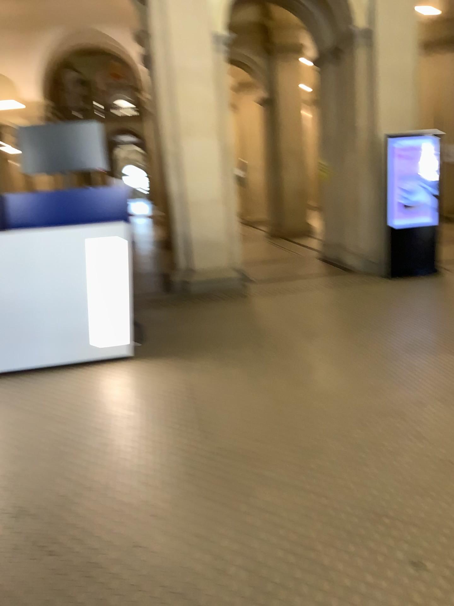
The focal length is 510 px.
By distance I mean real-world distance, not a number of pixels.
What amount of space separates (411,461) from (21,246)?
318 centimetres

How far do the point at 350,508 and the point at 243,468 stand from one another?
22.8 inches

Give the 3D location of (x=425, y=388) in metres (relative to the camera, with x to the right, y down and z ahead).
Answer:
(1.28, 0.56, 3.28)

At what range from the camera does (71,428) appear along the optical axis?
3129mm

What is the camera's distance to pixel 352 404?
123 inches

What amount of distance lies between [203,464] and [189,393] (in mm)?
927

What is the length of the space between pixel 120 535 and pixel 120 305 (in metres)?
2.37

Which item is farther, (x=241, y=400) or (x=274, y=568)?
(x=241, y=400)

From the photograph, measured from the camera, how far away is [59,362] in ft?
14.0

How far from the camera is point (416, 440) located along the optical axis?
2.67 metres

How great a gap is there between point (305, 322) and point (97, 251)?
209cm

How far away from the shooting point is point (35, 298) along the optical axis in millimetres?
4094

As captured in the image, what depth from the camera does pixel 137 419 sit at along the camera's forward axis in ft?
10.5

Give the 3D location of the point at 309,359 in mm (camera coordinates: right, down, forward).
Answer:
(637, 456, 3945)

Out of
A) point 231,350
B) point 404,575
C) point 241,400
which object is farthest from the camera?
point 231,350

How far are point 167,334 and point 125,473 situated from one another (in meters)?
2.37

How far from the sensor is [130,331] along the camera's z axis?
14.3 feet

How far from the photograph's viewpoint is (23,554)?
6.79 feet

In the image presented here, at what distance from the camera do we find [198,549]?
2016mm

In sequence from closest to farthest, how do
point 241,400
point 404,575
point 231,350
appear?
point 404,575 < point 241,400 < point 231,350

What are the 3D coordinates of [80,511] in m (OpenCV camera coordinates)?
(-0.67, 0.96, 2.31)
